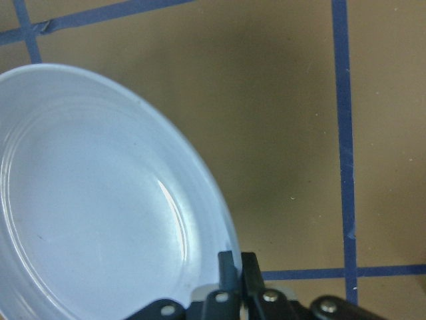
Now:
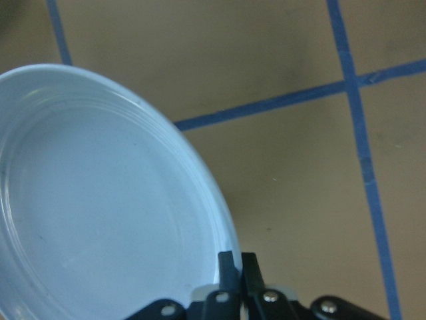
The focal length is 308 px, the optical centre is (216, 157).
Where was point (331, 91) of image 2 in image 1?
[7, 38]
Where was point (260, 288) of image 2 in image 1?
on the gripper
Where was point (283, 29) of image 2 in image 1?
out of view
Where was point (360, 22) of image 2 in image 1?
out of view
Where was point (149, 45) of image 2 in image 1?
out of view
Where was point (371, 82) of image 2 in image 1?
[40, 31]
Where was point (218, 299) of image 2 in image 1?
on the gripper
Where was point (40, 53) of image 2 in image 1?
out of view
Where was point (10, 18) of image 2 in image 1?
out of view
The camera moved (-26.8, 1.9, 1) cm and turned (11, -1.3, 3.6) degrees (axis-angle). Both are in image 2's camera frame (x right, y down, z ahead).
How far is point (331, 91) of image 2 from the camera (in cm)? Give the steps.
Match in image 1: (7, 38)
Lens distortion: small
Without the rotation = (7, 38) rotated by (-11, 1.3, -3.6) degrees = (22, 115)
Parallax in x = 22 − 331 = -309 px
Pixels from centre = 22 − 216 = -194 px
Depth = (focal length × move right − pixels from centre × move ahead) ÷ parallax = (308 × (-26.8) − (-194) × 1) ÷ (-309) = (-8254.4 − (-194)) ÷ (-309) = -8060.4 ÷ (-309) = 26.1 cm
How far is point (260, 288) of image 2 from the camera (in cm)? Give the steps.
Match in image 1: it moves with the camera, so can't triangulate
Estimated depth ≈ 12.2 cm
